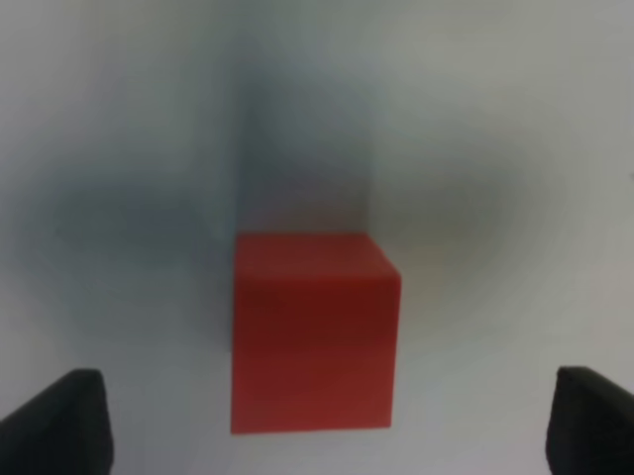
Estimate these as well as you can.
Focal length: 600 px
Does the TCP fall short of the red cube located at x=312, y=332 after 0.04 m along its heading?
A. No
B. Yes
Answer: A
